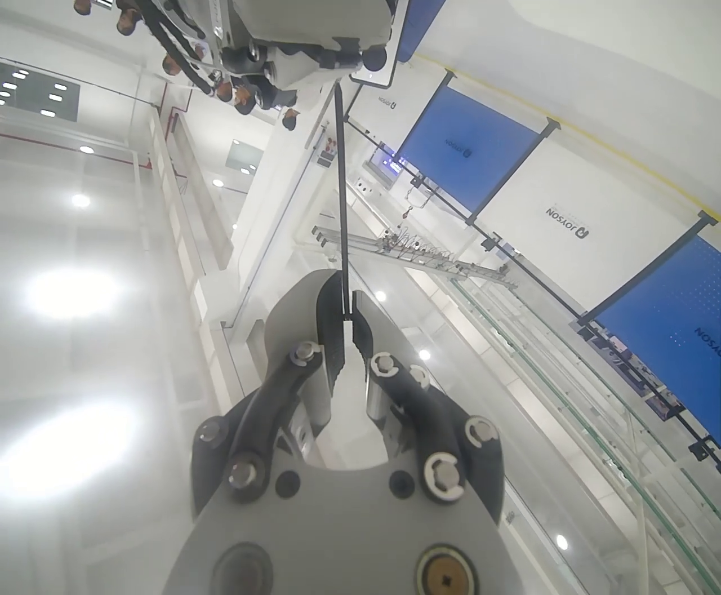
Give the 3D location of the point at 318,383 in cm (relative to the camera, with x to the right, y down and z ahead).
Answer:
(-1.0, 2.8, 8.9)

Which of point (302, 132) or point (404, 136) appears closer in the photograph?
point (404, 136)

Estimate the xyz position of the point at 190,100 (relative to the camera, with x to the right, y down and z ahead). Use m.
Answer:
(-3.661, -4.514, 5.898)

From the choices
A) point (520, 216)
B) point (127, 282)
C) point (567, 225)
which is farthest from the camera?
point (127, 282)

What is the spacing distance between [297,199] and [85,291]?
4139mm

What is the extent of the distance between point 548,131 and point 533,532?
18.705 feet

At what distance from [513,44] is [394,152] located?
196.7 centimetres

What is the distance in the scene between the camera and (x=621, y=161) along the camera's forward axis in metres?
2.054

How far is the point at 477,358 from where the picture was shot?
5.443 metres

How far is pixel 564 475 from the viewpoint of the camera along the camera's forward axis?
174.47 inches

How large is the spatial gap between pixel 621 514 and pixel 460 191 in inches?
228.91

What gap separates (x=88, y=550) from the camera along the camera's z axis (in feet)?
9.265

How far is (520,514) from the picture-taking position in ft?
13.715

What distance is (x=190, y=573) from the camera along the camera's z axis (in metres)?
0.045

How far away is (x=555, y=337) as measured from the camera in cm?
496.0

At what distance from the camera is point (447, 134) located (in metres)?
3.110

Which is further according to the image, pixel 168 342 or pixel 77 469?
pixel 168 342
